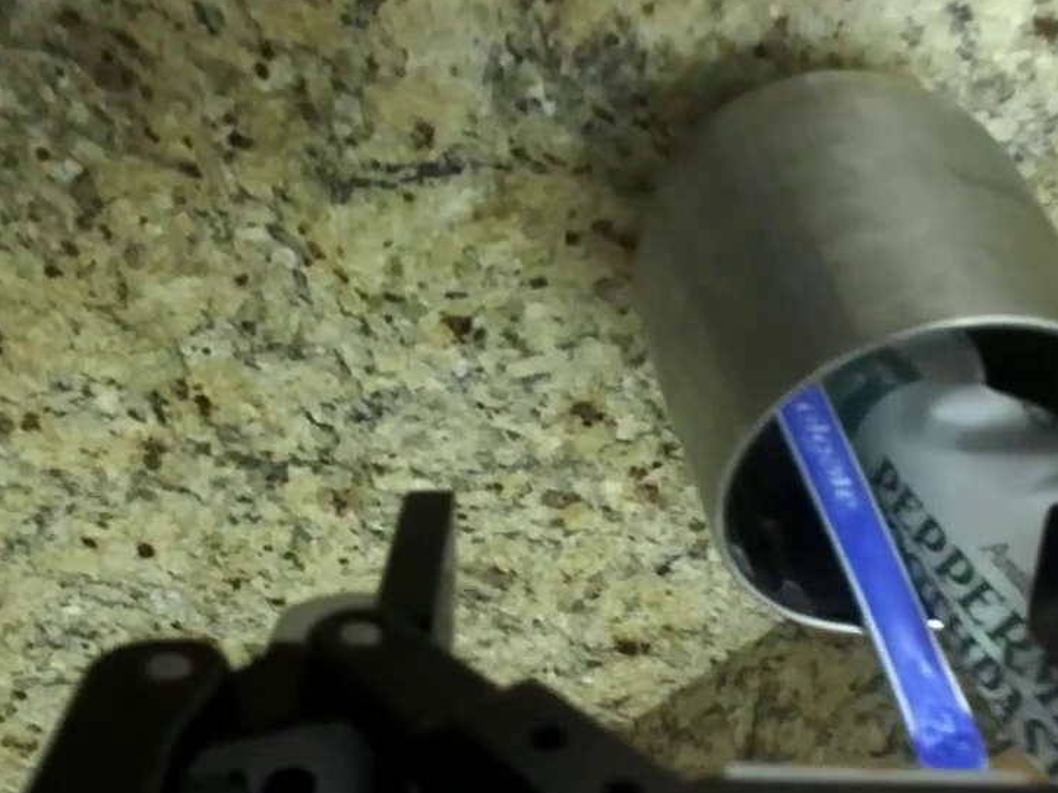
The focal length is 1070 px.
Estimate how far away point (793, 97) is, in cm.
23.3
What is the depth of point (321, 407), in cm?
31.0
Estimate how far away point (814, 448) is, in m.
0.207
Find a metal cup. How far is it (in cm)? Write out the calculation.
Location: (846, 234)
Edge pixels: (677, 430), (1053, 227)
Apparent size = sqrt((1053 - 677)**2 + (430 - 227)**2) = 427 px
True size ~ 8.2 cm
Depth = focal length * true size / apparent size = 1070 * 8.2 / 427 = 20.5 cm
